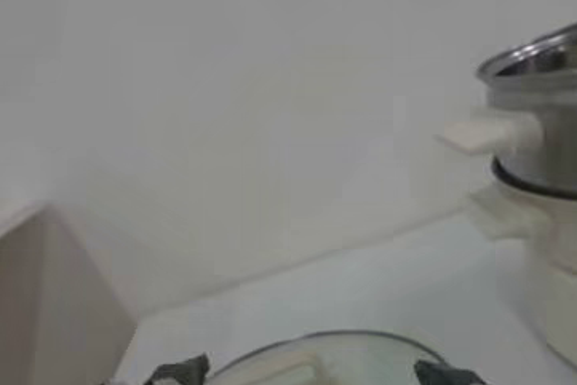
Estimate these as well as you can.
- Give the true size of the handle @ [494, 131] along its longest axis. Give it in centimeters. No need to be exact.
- approx. 6 centimetres
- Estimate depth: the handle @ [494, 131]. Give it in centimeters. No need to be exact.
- approx. 32 centimetres
